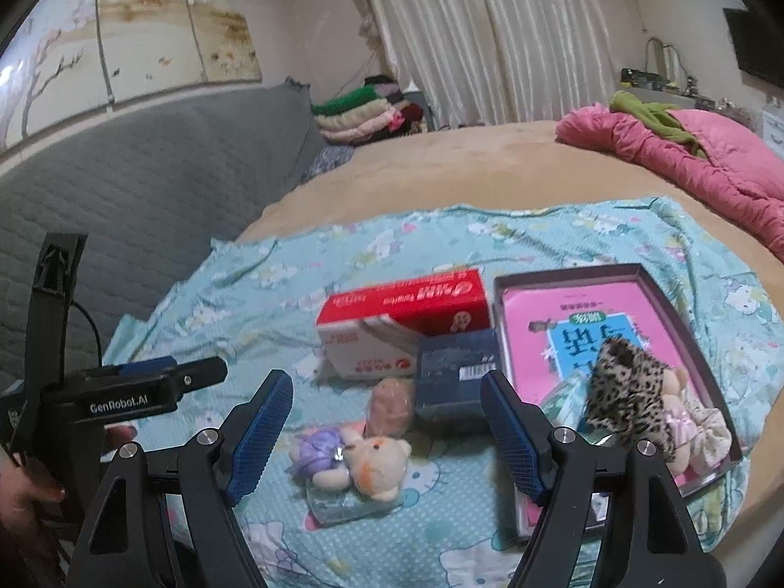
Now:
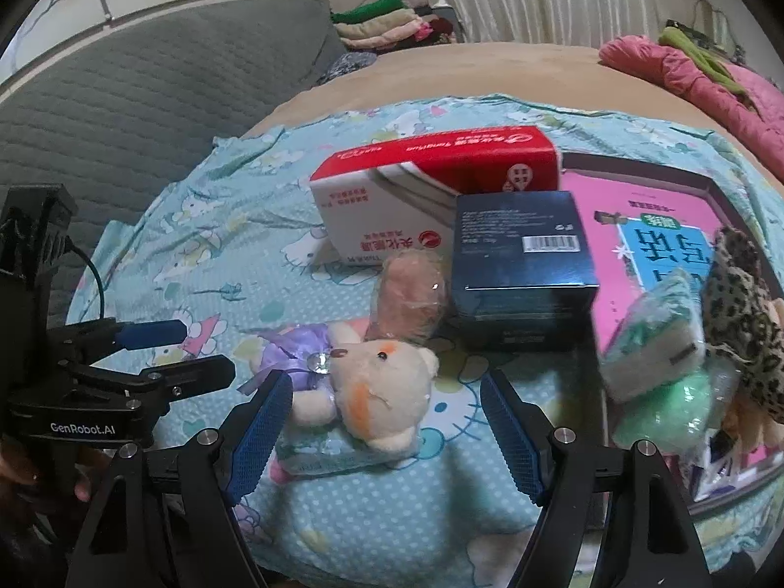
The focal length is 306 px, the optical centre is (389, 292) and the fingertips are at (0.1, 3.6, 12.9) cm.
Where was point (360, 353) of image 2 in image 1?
[363, 446]
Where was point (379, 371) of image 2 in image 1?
[375, 455]
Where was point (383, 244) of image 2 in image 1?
[370, 368]
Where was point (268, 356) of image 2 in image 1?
[303, 450]
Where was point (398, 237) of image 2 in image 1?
[381, 363]
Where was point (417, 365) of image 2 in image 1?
[397, 450]
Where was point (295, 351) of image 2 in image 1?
[320, 446]
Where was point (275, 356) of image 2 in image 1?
[308, 449]
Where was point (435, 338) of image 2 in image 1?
[409, 432]
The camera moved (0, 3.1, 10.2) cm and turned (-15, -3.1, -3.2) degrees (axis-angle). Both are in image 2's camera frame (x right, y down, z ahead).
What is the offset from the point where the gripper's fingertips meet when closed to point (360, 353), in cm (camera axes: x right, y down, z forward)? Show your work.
Match in image 1: (363, 446)
Lens distortion: too large to triangulate
Estimated depth: about 13.9 cm
Right of the camera = (x - centre x) * depth / focal length = (360 - 389) * 13.9 / 306 = -1.3 cm
Down from the camera = (y - centre y) * depth / focal length = (353 - 292) * 13.9 / 306 = 2.8 cm
From the fingertips = (right, down, depth) - fingertips = (-1.3, 2.8, 13.9) - (0.1, 3.6, 12.9) = (-1.4, -0.8, 1.0) cm
Between the fingers? maybe
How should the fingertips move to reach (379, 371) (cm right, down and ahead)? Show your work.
Match in image 1: (375, 455)
Lens distortion: too large to triangulate
Estimated depth: about 13.2 cm
Right of the camera = (x - centre x) * depth / focal length = (379 - 389) * 13.2 / 306 = -0.4 cm
Down from the camera = (y - centre y) * depth / focal length = (371 - 292) * 13.2 / 306 = 3.4 cm
From the fingertips = (right, down, depth) - fingertips = (-0.4, 3.4, 13.2) - (0.1, 3.6, 12.9) = (-0.5, -0.2, 0.3) cm
Between the fingers? yes
